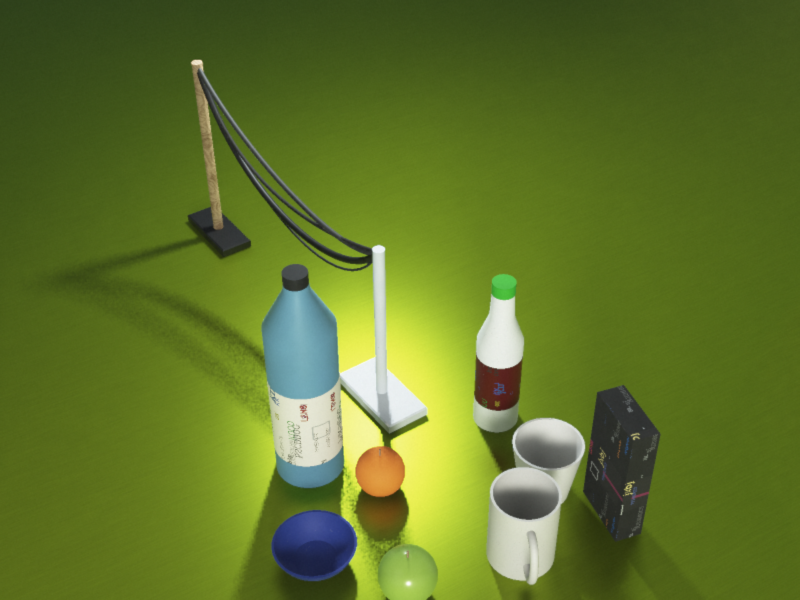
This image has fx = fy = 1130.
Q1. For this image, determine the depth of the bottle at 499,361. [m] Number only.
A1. 1.43

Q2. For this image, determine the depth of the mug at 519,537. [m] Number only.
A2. 1.27

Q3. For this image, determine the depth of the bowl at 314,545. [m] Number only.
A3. 1.36

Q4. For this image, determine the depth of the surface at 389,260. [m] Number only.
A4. 1.80

